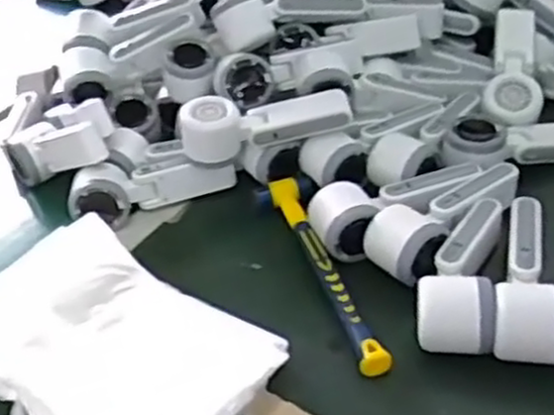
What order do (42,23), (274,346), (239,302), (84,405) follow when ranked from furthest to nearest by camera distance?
1. (42,23)
2. (239,302)
3. (274,346)
4. (84,405)

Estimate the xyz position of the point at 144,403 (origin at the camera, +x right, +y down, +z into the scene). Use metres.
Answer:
(-0.093, 0.136, 0.521)

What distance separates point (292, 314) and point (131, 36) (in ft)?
1.282

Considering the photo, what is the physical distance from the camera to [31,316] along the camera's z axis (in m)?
0.580

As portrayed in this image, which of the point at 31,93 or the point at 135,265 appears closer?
the point at 135,265

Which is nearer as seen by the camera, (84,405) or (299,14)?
(84,405)

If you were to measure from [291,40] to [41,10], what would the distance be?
634 mm

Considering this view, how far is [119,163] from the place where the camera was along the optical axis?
0.765m

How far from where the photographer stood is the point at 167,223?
74.5 cm

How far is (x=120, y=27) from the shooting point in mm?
835

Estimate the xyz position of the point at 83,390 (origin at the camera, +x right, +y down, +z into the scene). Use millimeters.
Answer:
(-138, 131, 532)

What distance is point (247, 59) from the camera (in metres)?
0.781

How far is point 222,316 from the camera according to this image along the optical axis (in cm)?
60.1

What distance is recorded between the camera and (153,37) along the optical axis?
81.9 cm

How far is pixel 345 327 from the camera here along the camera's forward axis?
0.613m

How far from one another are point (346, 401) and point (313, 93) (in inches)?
12.61

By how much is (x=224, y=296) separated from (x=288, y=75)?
269 millimetres

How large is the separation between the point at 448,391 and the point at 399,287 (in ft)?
0.317

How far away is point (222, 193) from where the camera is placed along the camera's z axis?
769 millimetres

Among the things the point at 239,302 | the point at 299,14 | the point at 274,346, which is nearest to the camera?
the point at 274,346

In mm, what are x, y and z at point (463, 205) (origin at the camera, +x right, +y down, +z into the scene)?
(165, -2, 670)

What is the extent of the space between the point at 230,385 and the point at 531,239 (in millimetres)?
278

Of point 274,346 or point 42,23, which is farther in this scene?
point 42,23
